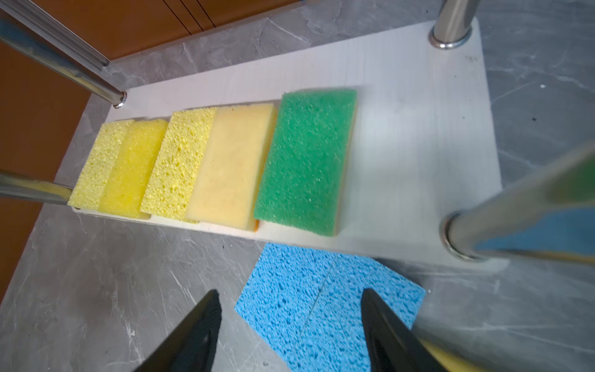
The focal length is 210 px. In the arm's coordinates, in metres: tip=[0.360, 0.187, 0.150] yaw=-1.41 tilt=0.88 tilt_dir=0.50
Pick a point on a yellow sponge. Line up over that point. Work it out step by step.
Yellow sponge: at (141, 143)
Spot straight below the gripper: (335, 278)
Offset right in the picture ≈ -0.218 m
Offset up in the picture ≈ 0.145 m
Picture right, in the arm's axes = (cos(yaw), sin(yaw)) = (cos(-1.41), sin(-1.41)) = (0.160, -0.987)
Picture up, in the arm's axes = (-sin(yaw), cos(yaw)) = (0.987, 0.160)
Move = offset right × picture right + offset up × picture up = -0.218 × (0.160, -0.987) + 0.145 × (0.987, 0.160) = (0.108, 0.238) m
Goal = tip + move = (0.360, 0.187) + (0.108, 0.238) = (0.468, 0.425) m
Length of the move = √(0.108² + 0.238²) = 0.261 m
Already lined up (within 0.02 m)? 0.261 ≥ 0.02, so no
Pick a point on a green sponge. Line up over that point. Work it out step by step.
Green sponge: at (302, 176)
Spot straight below the gripper: (335, 278)
Offset right in the picture ≈ -0.008 m
Offset up in the picture ≈ 0.075 m
Picture right, in the arm's axes = (cos(yaw), sin(yaw)) = (cos(-1.41), sin(-1.41)) = (0.160, -0.987)
Picture up, in the arm's axes = (-sin(yaw), cos(yaw)) = (0.987, 0.160)
Move = offset right × picture right + offset up × picture up = -0.008 × (0.160, -0.987) + 0.075 × (0.987, 0.160) = (0.073, 0.020) m
Goal = tip + move = (0.360, 0.187) + (0.073, 0.020) = (0.433, 0.207) m
Length of the move = √(0.073² + 0.020²) = 0.076 m
Already lined up (within 0.02 m)? 0.076 ≥ 0.02, so no
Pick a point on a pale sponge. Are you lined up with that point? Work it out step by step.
Pale sponge: at (166, 199)
Spot straight below the gripper: (335, 278)
Offset right in the picture ≈ -0.163 m
Offset up in the picture ≈ 0.074 m
Picture right, in the arm's axes = (cos(yaw), sin(yaw)) = (cos(-1.41), sin(-1.41)) = (0.160, -0.987)
Picture up, in the arm's axes = (-sin(yaw), cos(yaw)) = (0.987, 0.160)
Move = offset right × picture right + offset up × picture up = -0.163 × (0.160, -0.987) + 0.074 × (0.987, 0.160) = (0.047, 0.173) m
Goal = tip + move = (0.360, 0.187) + (0.047, 0.173) = (0.407, 0.360) m
Length of the move = √(0.047² + 0.173²) = 0.179 m
Lined up (within 0.02 m)? 0.179 ≥ 0.02, so no
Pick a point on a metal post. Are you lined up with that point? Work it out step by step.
Metal post: at (100, 87)
Spot straight below the gripper: (335, 278)
Offset right in the picture ≈ -0.326 m
Offset up in the picture ≈ 0.251 m
Picture right, in the arm's axes = (cos(yaw), sin(yaw)) = (cos(-1.41), sin(-1.41)) = (0.160, -0.987)
Picture up, in the arm's axes = (-sin(yaw), cos(yaw)) = (0.987, 0.160)
Move = offset right × picture right + offset up × picture up = -0.326 × (0.160, -0.987) + 0.251 × (0.987, 0.160) = (0.196, 0.362) m
Goal = tip + move = (0.360, 0.187) + (0.196, 0.362) = (0.556, 0.549) m
Length of the move = √(0.196² + 0.362²) = 0.412 m
Lined up (within 0.02 m)? 0.412 ≥ 0.02, so no
